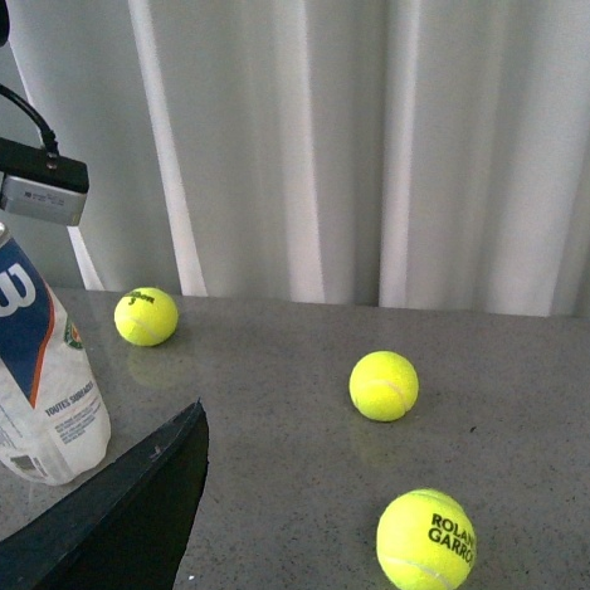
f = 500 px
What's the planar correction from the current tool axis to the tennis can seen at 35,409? Left 25.2 cm; down 17.6 cm
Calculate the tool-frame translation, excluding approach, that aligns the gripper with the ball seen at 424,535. Right 2.8 cm; down 21.5 cm
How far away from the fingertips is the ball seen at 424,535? Around 25.2 cm
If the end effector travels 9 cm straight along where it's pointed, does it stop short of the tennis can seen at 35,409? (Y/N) Y
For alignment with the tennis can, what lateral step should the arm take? Left 25.2 cm
